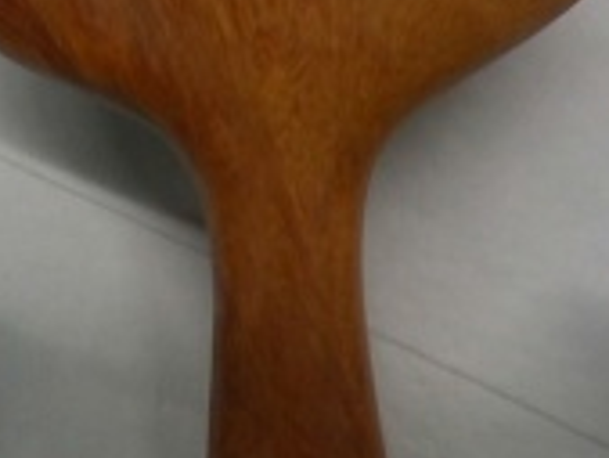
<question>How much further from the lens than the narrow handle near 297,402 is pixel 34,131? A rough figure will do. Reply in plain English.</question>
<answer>2 inches, approximately.</answer>
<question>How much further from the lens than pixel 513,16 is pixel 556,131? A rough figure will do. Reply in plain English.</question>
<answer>2 inches, approximately.</answer>
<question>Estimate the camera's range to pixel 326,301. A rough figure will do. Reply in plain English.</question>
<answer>It's roughly 3 inches from the lens.</answer>
